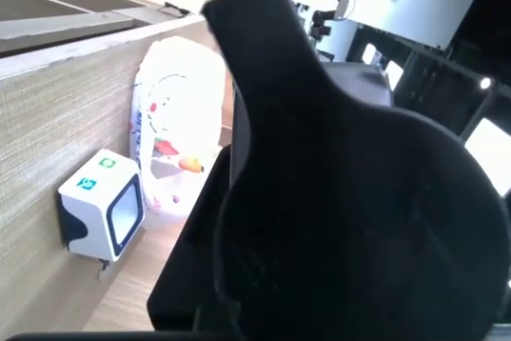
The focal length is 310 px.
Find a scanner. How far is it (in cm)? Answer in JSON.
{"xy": [103, 217], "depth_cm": 36.3}
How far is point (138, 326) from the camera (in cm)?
55.6
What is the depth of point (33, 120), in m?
0.273
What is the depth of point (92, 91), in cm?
35.3
